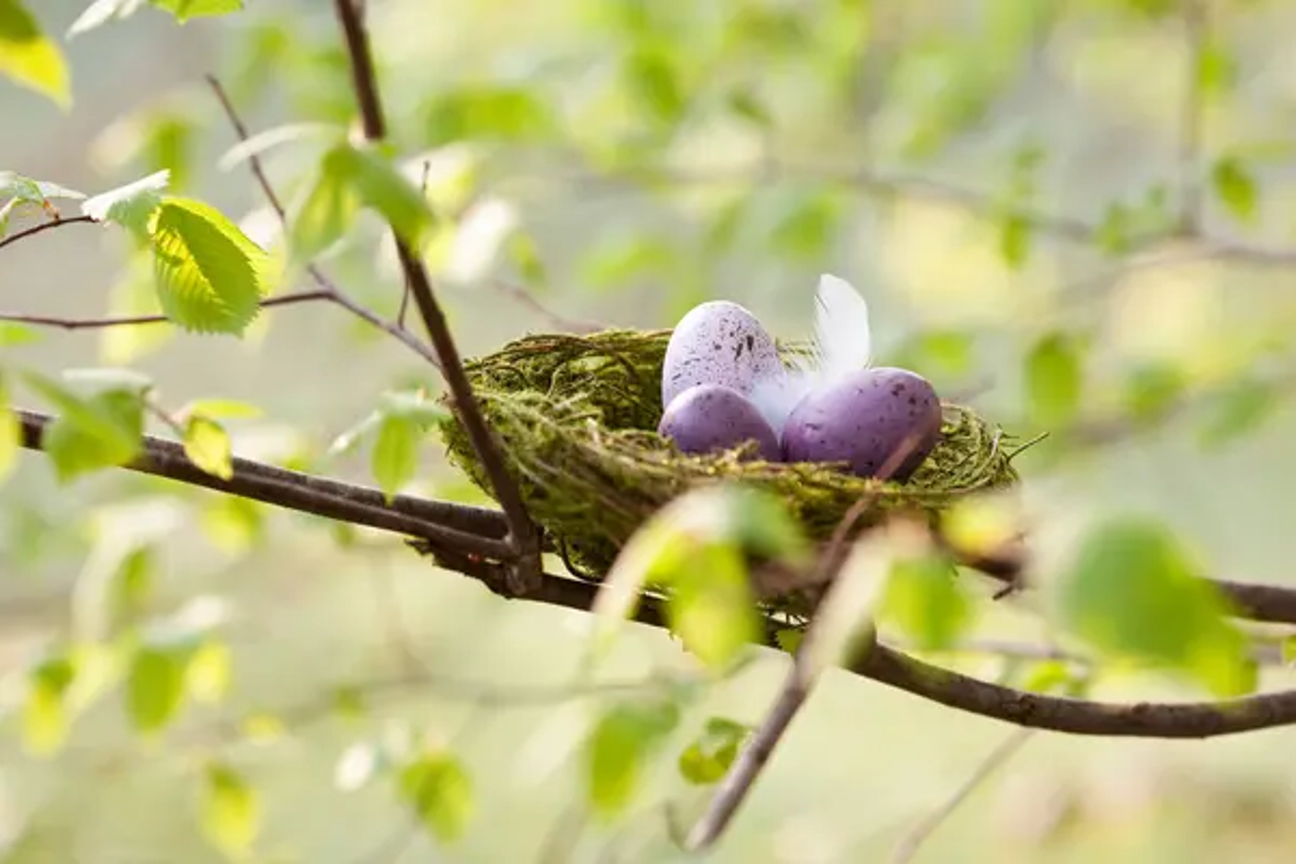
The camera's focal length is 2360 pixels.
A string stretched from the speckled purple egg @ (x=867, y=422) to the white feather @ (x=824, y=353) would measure 5 cm.
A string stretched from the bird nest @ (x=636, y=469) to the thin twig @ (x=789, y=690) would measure 6 cm.
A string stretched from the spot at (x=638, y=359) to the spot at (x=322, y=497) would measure 17 cm.
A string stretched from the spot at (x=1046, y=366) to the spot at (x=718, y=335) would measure 17 cm.
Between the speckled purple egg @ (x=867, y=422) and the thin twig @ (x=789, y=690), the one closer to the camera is the thin twig.
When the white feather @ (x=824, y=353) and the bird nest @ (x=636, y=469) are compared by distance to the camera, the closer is the bird nest.
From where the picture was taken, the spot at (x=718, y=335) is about 53 cm away.
